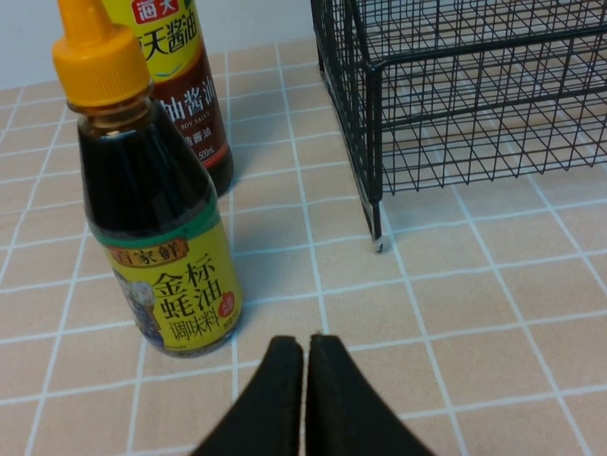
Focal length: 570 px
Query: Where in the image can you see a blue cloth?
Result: There isn't a blue cloth in this view.
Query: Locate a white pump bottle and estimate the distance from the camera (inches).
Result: I'd need a view that shows the white pump bottle, and this one doesn't.
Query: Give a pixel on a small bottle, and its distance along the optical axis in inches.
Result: <157, 240>, 8.9 in
